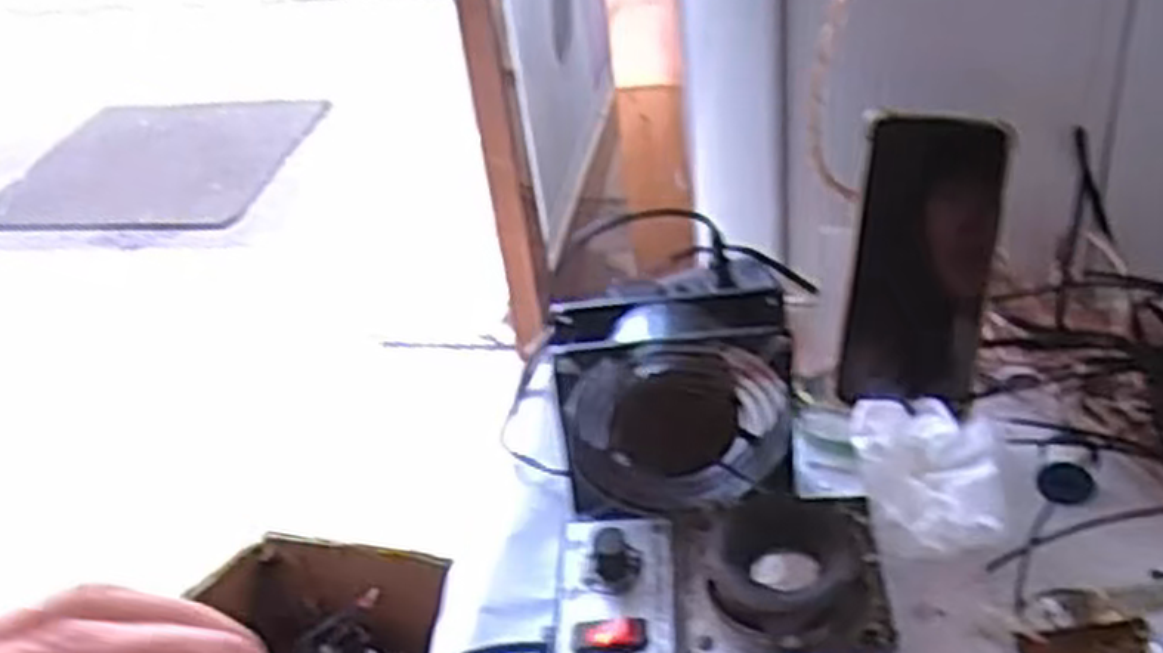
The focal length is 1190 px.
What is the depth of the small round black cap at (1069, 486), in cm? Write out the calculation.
Endpoints: (1035, 483), (1096, 483)
Real size ≈ 3.2 cm
Size in the image = 1096 − 1035 = 61 px
Depth = focal length × real size / size in the image = 1190 × 3.2 / 61 = 62.4 cm
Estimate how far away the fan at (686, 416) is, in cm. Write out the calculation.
Endpoints: (556, 402), (790, 402)
Real size ≈ 12.0 cm
Size in the image = 790 − 556 = 234 px
Depth = focal length × real size / size in the image = 1190 × 12.0 / 234 = 61.0 cm
